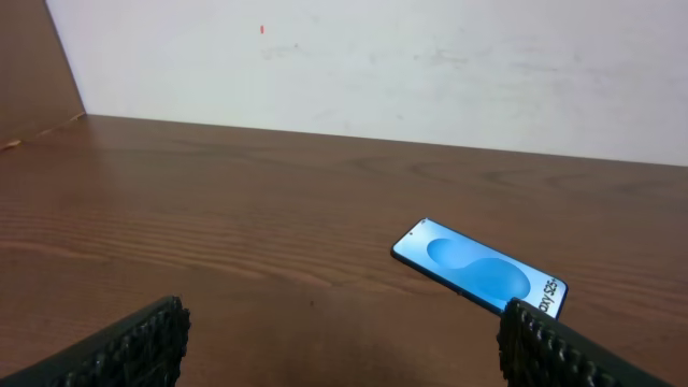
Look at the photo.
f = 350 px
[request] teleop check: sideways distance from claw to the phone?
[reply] right 12.7 centimeters
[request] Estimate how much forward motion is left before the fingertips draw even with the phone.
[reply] 19.7 centimeters
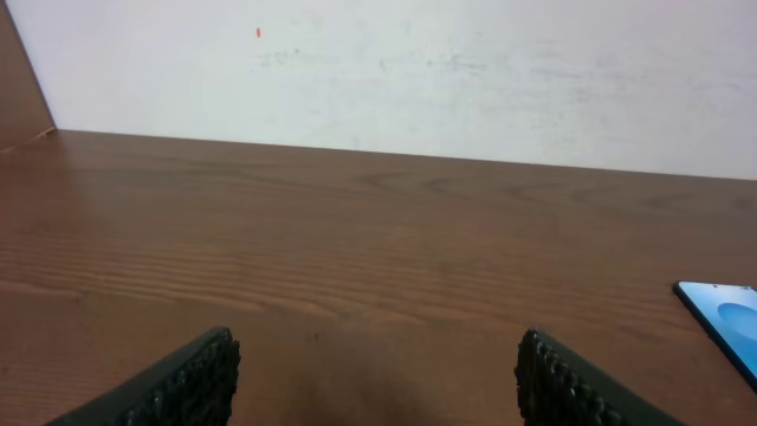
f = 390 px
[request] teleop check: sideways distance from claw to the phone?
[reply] right 30.9 centimeters
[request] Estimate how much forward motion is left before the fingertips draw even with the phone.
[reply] 20.3 centimeters
